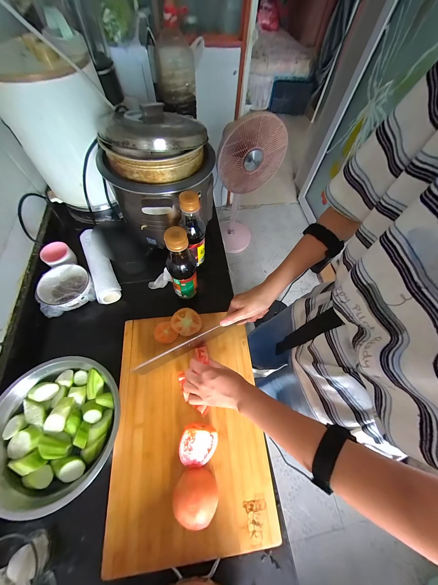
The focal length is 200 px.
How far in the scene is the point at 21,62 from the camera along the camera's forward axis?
0.439 m

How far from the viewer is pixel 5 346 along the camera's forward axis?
0.449 meters

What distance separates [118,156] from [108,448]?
0.554 metres

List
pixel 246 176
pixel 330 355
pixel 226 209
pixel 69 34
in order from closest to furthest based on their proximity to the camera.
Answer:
1. pixel 330 355
2. pixel 69 34
3. pixel 246 176
4. pixel 226 209

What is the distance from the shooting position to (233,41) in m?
1.332

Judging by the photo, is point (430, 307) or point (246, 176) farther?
point (246, 176)

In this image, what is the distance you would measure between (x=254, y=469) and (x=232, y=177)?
51.13 inches

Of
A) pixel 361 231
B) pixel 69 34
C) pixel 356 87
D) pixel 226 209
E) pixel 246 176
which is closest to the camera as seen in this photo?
pixel 361 231

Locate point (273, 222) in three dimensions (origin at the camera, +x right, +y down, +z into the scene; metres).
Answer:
(0.570, -0.735, 2.130)

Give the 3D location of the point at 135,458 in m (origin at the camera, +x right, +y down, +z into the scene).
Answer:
(-0.158, 0.314, 0.387)

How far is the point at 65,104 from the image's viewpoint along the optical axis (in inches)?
17.18

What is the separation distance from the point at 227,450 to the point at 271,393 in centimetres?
21.8

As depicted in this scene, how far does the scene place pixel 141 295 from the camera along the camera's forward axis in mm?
616

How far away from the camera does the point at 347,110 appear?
142.6 centimetres

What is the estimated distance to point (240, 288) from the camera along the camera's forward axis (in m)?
1.622

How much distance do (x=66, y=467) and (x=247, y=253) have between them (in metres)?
1.632

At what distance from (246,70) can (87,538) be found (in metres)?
2.232

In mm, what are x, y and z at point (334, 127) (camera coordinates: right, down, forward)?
(874, -1248, 1543)

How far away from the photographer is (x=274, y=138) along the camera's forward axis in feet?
3.450

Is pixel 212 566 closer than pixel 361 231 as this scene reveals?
No

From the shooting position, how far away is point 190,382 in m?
0.400

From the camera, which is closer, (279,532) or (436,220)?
(436,220)

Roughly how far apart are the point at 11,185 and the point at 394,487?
3.231 ft
